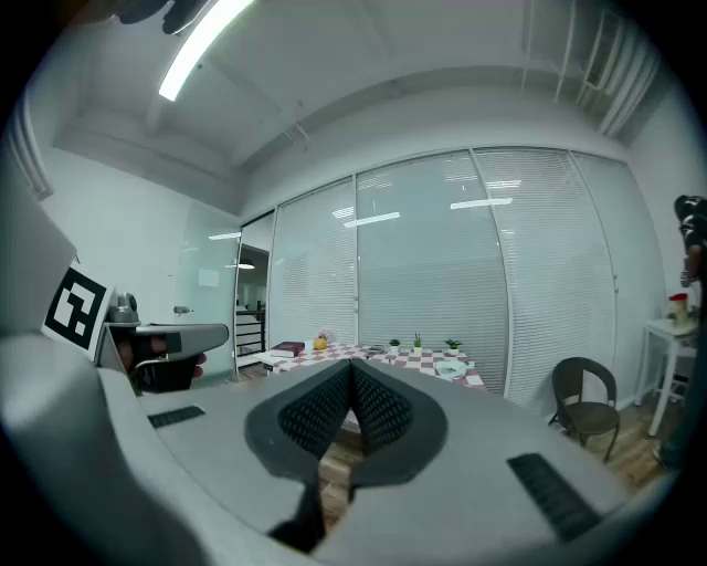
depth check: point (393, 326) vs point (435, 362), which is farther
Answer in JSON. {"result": "point (393, 326)"}
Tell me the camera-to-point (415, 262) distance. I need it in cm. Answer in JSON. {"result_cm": 115.8}
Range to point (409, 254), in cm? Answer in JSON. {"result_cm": 118.4}
